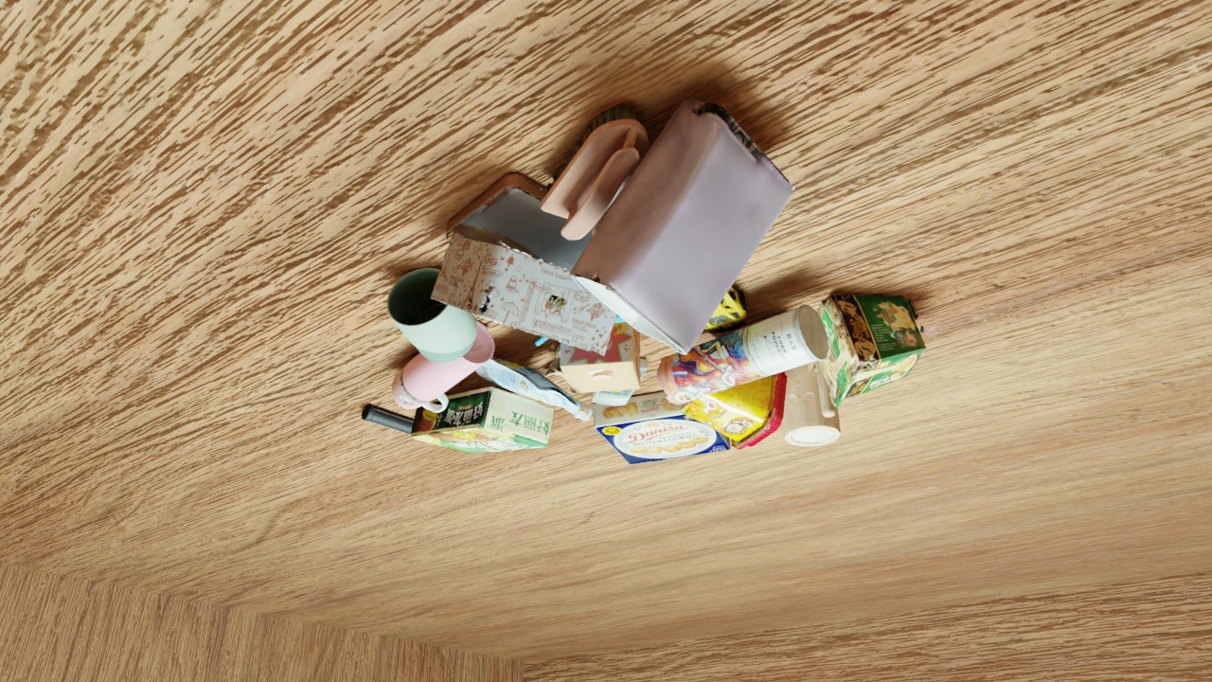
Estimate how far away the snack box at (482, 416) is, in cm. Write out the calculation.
Opposite edges: (414, 419), (552, 419)
Physical span across the line of sight ≈ 20.9 cm
Apparent span = 552 - 414 = 138 px
Focal length ≈ 870 px
Distance from the camera = focal length · physical span / apparent span = 870 · 20.9 / 138 = 131.8 cm
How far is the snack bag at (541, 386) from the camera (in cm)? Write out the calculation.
Opposite edges: (479, 367), (592, 412)
Physical span across the line of sight ≈ 16.5 cm
Apparent span = √((592 - 479)² + (412 - 367)²) = 122 px
Distance from the camera = focal length · physical span / apparent span = 870 · 16.5 / 122 = 117.7 cm
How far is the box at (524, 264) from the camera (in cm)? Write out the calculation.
Opposite edges: (441, 266), (616, 321)
Physical span across the line of sight ≈ 20.4 cm
Apparent span = √((616 - 441)² + (321 - 266)²) = 183 px
Distance from the camera = focal length · physical span / apparent span = 870 · 20.4 / 183 = 97.0 cm
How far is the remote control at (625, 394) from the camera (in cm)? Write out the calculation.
Opposite edges: (592, 402), (647, 360)
Physical span across the line of sight ≈ 10.3 cm
Apparent span = √((647 - 592)² + (402 - 360)²) = 69 px
Distance from the camera = focal length · physical span / apparent span = 870 · 10.3 / 69 = 129.9 cm
